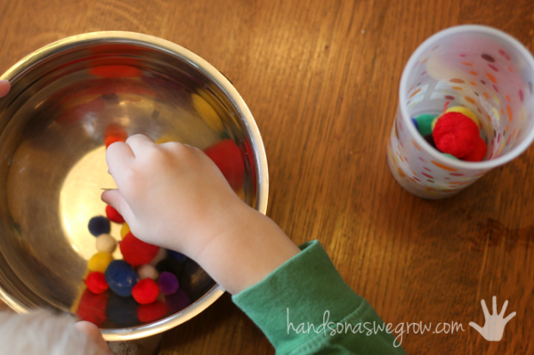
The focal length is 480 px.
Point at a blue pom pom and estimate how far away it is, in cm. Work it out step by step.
Pixel: (121, 278)
Edge pixels: (114, 260), (128, 296)
Size in pixels = sqrt((128 - 114)^2 + (296 - 260)^2) = 39 px
Physical size ≈ 2.2 cm
Distance from the camera = focal length * physical size / size in pixels = 480 * 2.2 / 39 = 27.1 cm
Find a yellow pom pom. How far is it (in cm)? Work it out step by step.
Pixel: (465, 112)
Edge pixels: (449, 108), (480, 123)
Size in pixels = sqrt((480 - 449)^2 + (123 - 108)^2) = 34 px
Physical size ≈ 1.8 cm
Distance from the camera = focal length * physical size / size in pixels = 480 * 1.8 / 34 = 25.4 cm
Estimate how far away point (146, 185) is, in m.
0.216
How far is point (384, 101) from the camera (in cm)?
27.4
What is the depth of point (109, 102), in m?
0.293
